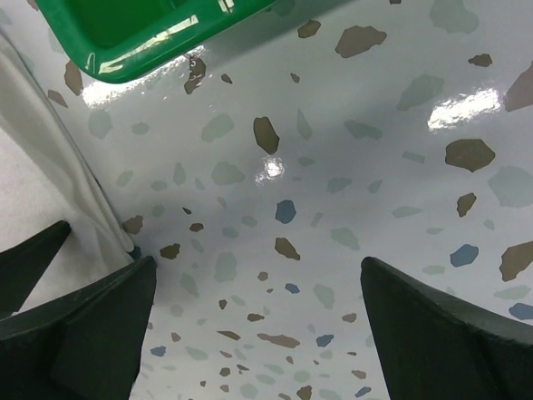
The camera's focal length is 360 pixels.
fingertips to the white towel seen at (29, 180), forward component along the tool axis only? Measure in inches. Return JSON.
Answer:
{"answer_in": 3.8}
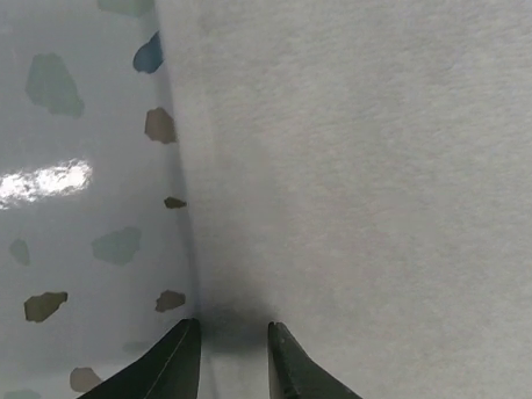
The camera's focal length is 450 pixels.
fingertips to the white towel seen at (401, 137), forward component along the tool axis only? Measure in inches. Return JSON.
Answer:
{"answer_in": 1.3}
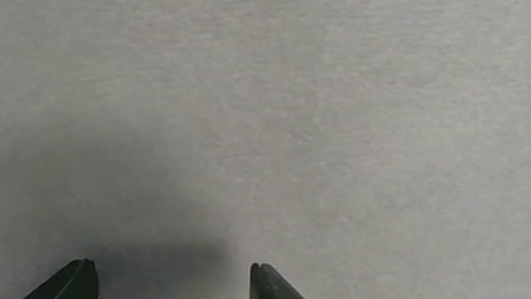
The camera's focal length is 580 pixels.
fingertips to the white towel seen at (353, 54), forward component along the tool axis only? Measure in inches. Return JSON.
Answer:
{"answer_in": 2.1}
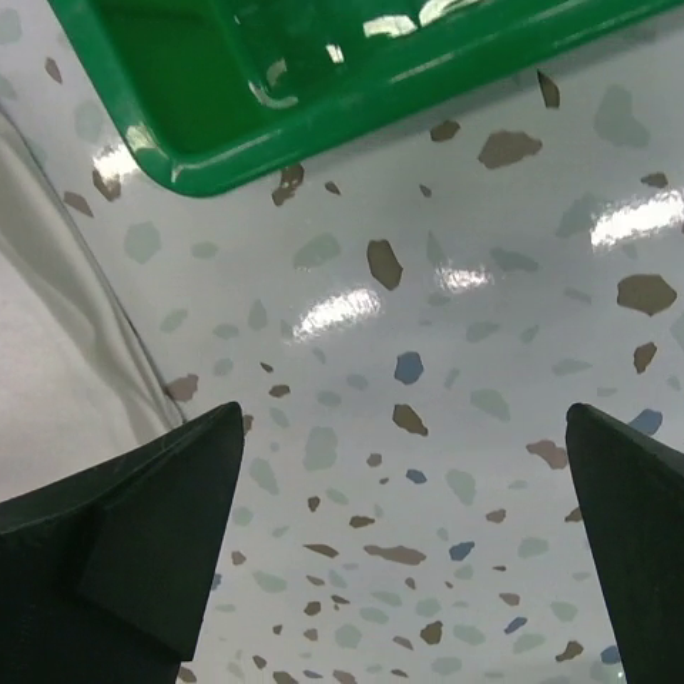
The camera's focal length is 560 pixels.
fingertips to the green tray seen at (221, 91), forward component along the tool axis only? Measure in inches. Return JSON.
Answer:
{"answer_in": 3.5}
